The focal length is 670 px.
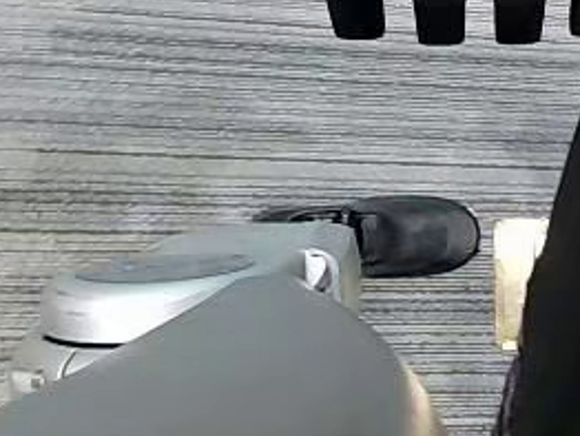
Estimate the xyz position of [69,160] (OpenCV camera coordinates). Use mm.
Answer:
(-172, -50, 621)

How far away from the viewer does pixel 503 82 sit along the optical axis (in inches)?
22.07

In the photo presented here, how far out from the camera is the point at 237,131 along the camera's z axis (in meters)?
0.598

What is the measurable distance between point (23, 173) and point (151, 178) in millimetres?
100

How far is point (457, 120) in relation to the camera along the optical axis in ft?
1.860

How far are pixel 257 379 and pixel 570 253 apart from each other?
0.086 meters

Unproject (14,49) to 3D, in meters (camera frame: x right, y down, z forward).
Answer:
(-0.220, -0.142, 0.628)

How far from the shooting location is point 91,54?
61.8cm

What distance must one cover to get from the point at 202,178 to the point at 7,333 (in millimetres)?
187

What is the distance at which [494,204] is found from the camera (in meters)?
0.560

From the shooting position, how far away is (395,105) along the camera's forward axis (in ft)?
1.891

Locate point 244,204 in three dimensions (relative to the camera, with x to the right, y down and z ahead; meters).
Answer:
(-0.035, -0.011, 0.596)

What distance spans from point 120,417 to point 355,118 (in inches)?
19.01

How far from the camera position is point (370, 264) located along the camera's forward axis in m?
0.559

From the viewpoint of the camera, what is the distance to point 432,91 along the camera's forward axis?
1.873 ft

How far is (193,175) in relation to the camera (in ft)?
1.980

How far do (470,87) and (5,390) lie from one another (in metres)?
0.440

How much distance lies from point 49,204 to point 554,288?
1.960 feet

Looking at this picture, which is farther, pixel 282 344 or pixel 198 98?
pixel 198 98

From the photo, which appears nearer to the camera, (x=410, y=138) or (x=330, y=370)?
(x=330, y=370)

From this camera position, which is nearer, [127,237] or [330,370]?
[330,370]
